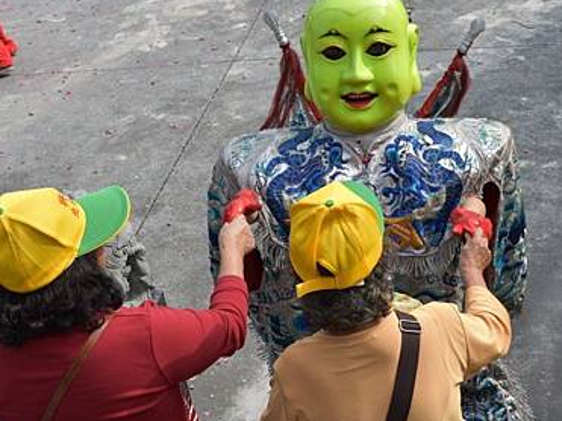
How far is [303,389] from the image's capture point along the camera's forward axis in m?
1.90

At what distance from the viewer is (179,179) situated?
5223mm

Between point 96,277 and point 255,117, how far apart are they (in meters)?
3.79

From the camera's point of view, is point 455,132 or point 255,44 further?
point 255,44

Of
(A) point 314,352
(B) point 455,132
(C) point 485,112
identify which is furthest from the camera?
(C) point 485,112

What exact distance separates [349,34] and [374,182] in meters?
0.41

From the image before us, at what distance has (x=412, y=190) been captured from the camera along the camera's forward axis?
2.55m

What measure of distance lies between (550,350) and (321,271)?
200 cm

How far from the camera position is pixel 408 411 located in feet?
6.04

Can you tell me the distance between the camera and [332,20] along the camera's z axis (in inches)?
98.7

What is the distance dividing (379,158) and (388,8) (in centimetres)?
41

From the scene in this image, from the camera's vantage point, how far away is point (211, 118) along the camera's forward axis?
5849mm

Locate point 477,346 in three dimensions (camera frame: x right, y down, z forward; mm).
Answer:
(424, 292, 1974)

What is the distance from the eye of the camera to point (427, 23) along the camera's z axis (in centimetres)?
672

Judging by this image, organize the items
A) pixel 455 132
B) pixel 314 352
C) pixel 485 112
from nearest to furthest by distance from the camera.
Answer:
pixel 314 352 < pixel 455 132 < pixel 485 112

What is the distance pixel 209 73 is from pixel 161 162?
4.32 ft

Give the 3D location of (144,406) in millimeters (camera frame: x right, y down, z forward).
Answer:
(-296, 427, 2036)

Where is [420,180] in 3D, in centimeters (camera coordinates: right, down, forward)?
(39, -8, 254)

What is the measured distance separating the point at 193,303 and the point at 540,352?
1.56m

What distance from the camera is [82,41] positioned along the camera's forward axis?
7.53 meters

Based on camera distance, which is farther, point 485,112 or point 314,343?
point 485,112

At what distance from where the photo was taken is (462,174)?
254 centimetres

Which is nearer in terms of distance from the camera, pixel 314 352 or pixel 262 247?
pixel 314 352
